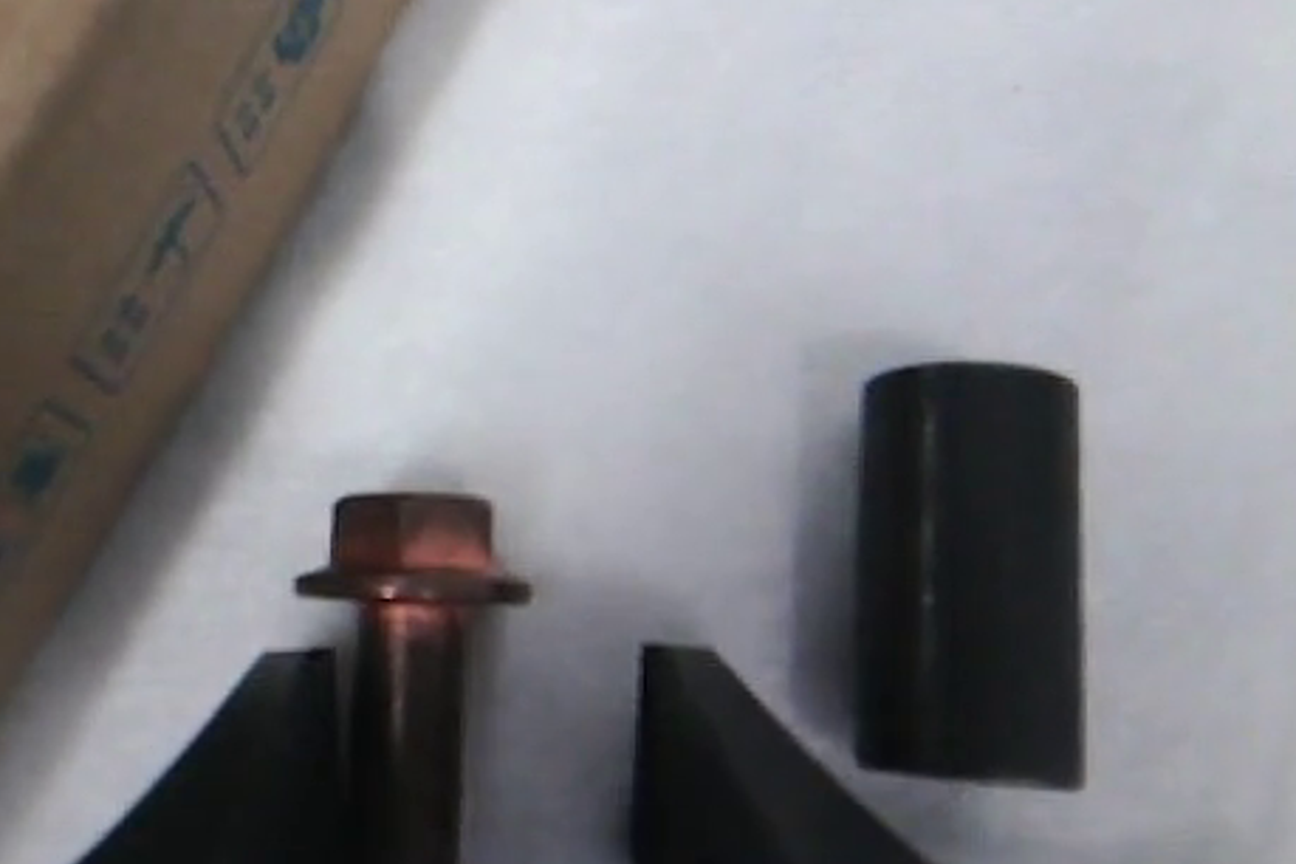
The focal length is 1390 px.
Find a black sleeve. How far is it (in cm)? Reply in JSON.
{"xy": [969, 571], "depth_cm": 11.6}
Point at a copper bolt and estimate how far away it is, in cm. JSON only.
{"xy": [408, 755], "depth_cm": 11.4}
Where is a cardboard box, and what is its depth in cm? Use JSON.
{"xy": [49, 391], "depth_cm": 10.8}
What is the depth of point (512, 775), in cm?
13.1
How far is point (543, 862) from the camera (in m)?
0.129
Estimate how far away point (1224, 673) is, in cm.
13.1
